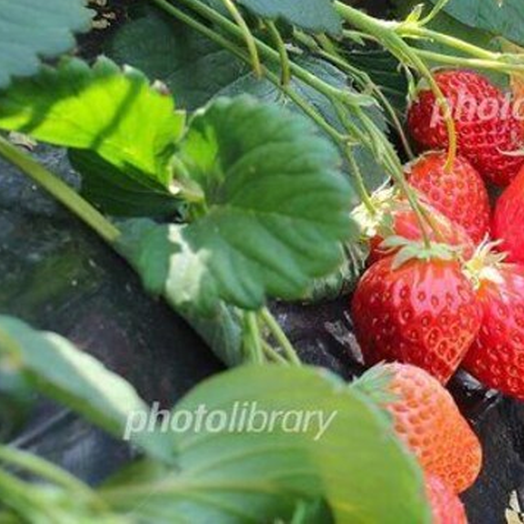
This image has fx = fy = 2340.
How far off is the small unripe strawberry at x=426, y=421 from whoever took this picture?
A) 44.8 inches
B) 20.9 inches
B
